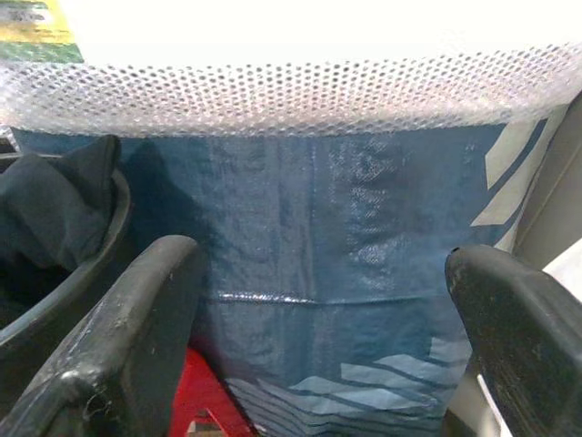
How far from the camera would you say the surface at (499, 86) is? Approximately 30.5 cm.
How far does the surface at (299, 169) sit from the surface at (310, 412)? It's about 37.7 cm.
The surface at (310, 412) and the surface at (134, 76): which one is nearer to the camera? Going with the surface at (134, 76).
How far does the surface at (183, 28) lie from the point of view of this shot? I'd say 24.8 cm.
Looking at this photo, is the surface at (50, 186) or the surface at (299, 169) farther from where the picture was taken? That's the surface at (299, 169).
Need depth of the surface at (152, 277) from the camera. That's 7.2 cm.
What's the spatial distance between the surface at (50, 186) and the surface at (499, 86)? I'd say 34.4 cm.
